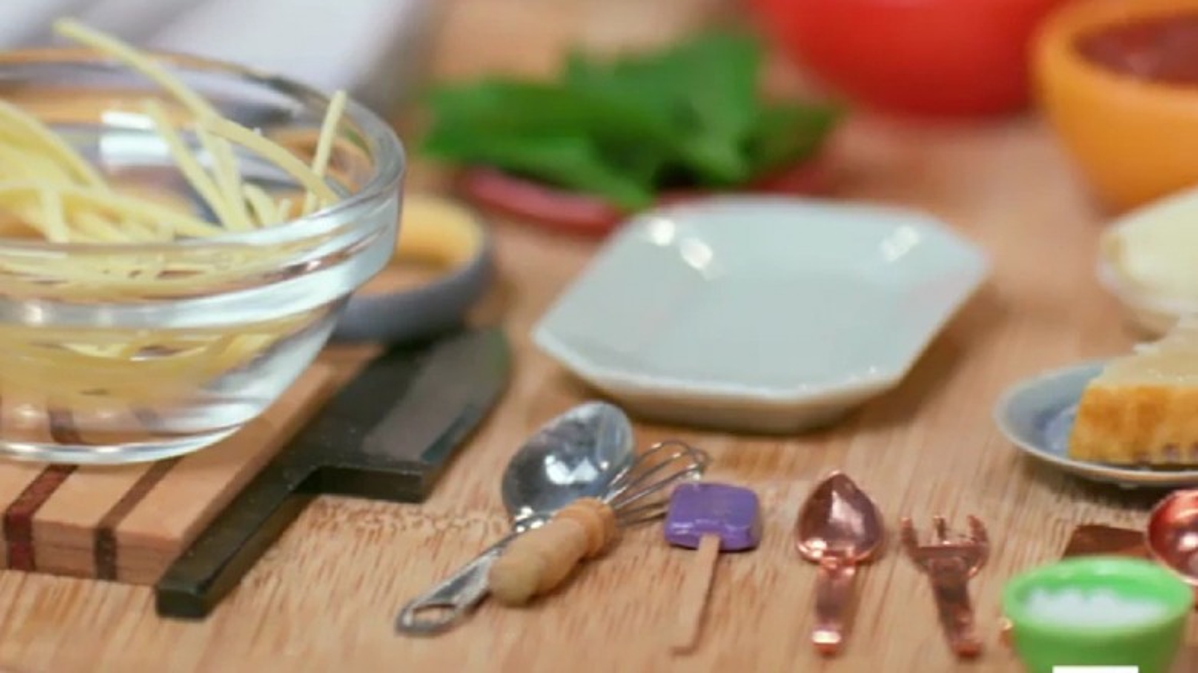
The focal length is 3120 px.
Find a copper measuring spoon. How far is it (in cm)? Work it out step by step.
Location: (836, 550)
Opposite edges: (827, 653), (842, 474)
Span in pixels = √((842 - 827)² + (653 - 474)²) = 180 px
Real span ≈ 1.5 cm
Distance = focal length × real span / span in pixels = 3120 × 1.5 / 180 = 26.0 cm
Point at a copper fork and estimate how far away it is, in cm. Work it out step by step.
Location: (951, 575)
Opposite edges: (939, 517), (968, 656)
Span in pixels = √((968 - 939)² + (656 - 517)²) = 142 px
Real span ≈ 1.2 cm
Distance = focal length × real span / span in pixels = 3120 × 1.2 / 142 = 26.4 cm
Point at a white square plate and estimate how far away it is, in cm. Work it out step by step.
Location: (761, 308)
Opposite edges: (533, 338), (985, 277)
Span in pixels = √((985 - 533)² + (338 - 277)²) = 456 px
Real span ≈ 4.5 cm
Distance = focal length × real span / span in pixels = 3120 × 4.5 / 456 = 30.8 cm
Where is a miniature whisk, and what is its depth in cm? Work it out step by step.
Location: (593, 523)
Opposite edges: (492, 595), (698, 449)
Span in pixels = √((698 - 492)² + (595 - 449)²) = 252 px
Real span ≈ 2.1 cm
Distance = focal length × real span / span in pixels = 3120 × 2.1 / 252 = 26.0 cm
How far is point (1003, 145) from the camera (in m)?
0.369
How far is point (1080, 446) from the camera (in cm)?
27.0
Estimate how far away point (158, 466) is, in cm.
27.0
